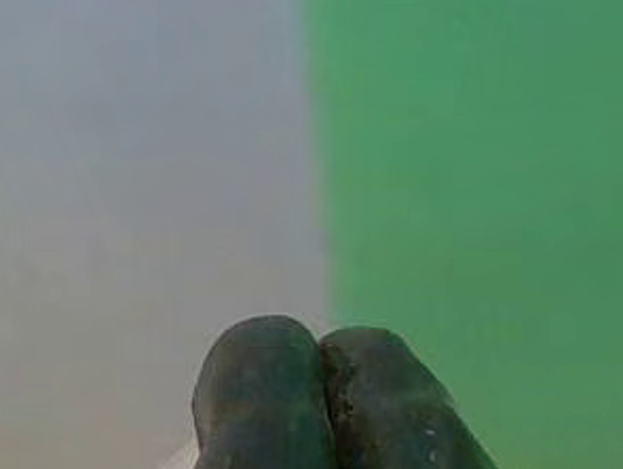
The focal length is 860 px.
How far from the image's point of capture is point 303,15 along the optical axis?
20.2 centimetres

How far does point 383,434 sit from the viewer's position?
7.1 centimetres

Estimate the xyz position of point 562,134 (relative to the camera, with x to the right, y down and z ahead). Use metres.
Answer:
(0.054, -0.021, 0.191)

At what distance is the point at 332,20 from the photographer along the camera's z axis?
0.197m

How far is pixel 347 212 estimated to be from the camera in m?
0.208

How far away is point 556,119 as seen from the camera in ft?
0.624

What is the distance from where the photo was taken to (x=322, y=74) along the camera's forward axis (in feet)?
0.660

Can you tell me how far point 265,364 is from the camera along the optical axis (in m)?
0.082

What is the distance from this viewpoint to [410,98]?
19.7 centimetres

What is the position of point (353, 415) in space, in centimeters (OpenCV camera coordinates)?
(0.4, 1.6, 7.6)

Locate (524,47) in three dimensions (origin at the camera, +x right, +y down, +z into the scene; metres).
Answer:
(0.044, -0.039, 0.188)

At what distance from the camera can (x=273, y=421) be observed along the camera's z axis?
7.1 cm
